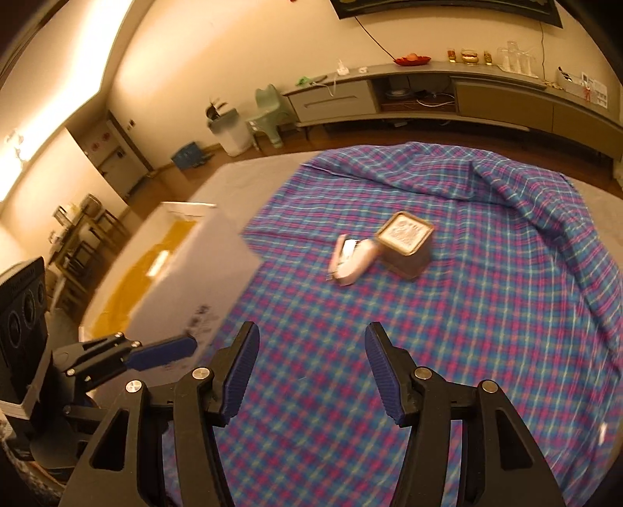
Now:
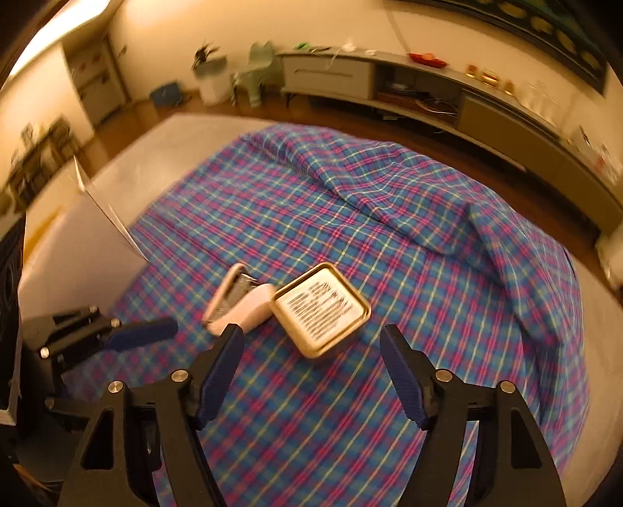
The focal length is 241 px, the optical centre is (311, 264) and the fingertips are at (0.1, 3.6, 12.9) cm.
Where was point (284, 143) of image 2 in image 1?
[339, 161]
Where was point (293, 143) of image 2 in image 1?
[345, 159]
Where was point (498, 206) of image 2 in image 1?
[496, 159]
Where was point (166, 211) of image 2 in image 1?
[263, 227]
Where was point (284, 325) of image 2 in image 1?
[389, 245]
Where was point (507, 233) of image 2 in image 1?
[503, 172]
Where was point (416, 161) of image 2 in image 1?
[432, 149]
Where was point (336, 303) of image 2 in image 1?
[413, 227]
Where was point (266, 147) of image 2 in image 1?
[325, 167]
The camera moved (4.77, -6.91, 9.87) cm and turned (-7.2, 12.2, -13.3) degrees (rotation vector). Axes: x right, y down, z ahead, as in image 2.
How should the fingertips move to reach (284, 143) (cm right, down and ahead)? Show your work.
Match in image 1: (339, 161)
Lens distortion: too large to triangulate
Depth by eye ≈ 27.4 cm
Right of the camera ≈ -3.4 cm
Down from the camera ≈ -15.2 cm
Offset = (right, down, depth) - fingertips = (-3.4, -15.2, 27.4) - (0.1, 3.6, 12.9) = (-3.5, -18.8, 14.5) cm
Between the fingers? no
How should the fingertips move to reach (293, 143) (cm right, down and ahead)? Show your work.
Match in image 1: (345, 159)
Lens distortion: too large to triangulate
Depth by eye ≈ 26.8 cm
Right of the camera ≈ -2.2 cm
Down from the camera ≈ -14.9 cm
Offset = (right, down, depth) - fingertips = (-2.2, -14.9, 26.8) - (0.1, 3.6, 12.9) = (-2.3, -18.5, 13.9) cm
Between the fingers? no
